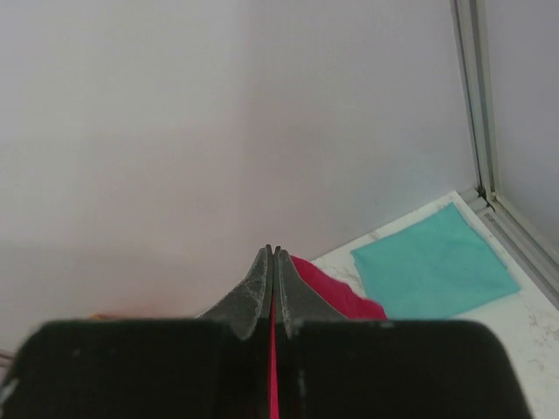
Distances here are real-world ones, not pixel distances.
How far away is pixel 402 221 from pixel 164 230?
49.6cm

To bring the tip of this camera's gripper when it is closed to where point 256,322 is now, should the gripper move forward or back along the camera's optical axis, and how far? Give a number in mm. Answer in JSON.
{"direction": "back", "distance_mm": 76}

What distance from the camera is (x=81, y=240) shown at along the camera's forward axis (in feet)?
2.114

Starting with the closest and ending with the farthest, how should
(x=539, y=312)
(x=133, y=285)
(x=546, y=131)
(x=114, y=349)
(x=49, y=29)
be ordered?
1. (x=114, y=349)
2. (x=49, y=29)
3. (x=546, y=131)
4. (x=539, y=312)
5. (x=133, y=285)

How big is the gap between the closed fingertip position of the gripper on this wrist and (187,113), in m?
0.414

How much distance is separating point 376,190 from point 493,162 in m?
0.221

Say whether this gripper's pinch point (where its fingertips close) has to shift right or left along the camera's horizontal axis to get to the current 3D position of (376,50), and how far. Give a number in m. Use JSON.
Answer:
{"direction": "right", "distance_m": 0.142}

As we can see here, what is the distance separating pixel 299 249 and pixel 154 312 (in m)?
0.400

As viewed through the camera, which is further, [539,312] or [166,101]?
[539,312]

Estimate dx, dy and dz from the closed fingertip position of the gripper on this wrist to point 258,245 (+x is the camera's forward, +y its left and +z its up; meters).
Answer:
(0.587, 0.039, -0.056)

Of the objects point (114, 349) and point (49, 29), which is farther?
point (49, 29)

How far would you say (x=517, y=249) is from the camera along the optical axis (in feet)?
2.006

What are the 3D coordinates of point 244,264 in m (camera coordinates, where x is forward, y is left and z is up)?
(0.772, 0.076, -0.124)

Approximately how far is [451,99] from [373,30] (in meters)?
0.195

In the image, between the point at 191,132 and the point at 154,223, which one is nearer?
the point at 191,132

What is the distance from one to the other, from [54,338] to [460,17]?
577 mm

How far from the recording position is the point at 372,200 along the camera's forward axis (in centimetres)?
69.9

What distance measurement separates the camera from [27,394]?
0.097 feet

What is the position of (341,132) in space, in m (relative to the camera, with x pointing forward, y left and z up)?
(0.572, -0.106, 0.131)

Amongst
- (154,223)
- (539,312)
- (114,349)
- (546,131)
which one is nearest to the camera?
(114,349)

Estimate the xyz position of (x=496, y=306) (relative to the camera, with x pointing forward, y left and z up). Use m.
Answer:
(0.557, -0.361, -0.159)

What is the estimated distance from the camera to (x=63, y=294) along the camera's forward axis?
0.743 m

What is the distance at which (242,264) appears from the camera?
0.771 m

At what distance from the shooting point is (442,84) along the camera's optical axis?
541 millimetres

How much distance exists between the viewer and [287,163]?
1.970 ft

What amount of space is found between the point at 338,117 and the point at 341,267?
342 mm

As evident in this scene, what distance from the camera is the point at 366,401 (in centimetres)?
2.9
